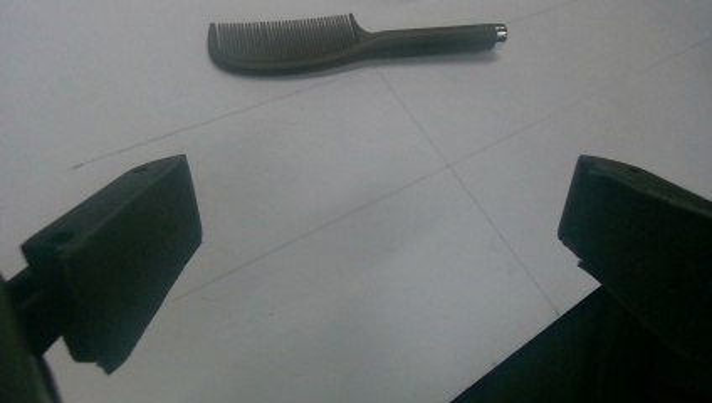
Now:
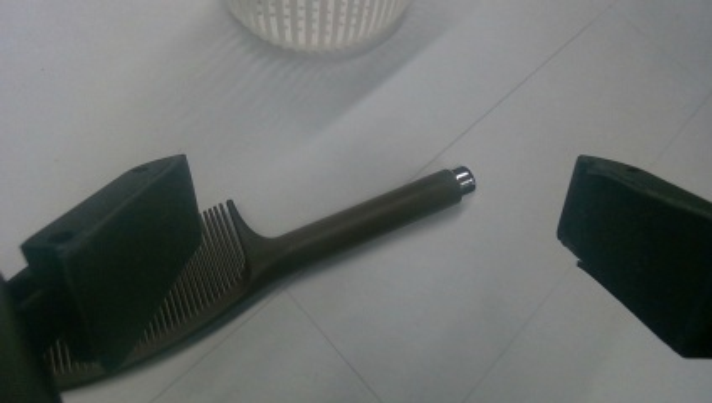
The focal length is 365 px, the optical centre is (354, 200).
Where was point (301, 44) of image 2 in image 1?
out of view
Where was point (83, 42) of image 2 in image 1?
out of view
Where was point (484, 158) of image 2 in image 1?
[516, 40]
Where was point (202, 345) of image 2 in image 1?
[318, 76]
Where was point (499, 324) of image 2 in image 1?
[509, 122]
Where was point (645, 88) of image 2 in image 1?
[645, 34]
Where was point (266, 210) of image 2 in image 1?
[368, 28]
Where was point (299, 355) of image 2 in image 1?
[376, 98]
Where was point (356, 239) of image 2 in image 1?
[424, 45]
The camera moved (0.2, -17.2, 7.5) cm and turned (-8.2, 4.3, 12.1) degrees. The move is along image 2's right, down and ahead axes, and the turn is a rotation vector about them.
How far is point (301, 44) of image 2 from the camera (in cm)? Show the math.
In image 1: out of view, so can't triangulate
Estimated depth ≈ 19.9 cm
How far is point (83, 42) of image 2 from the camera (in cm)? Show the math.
In image 1: out of view, so can't triangulate
Estimated depth ≈ 19.5 cm
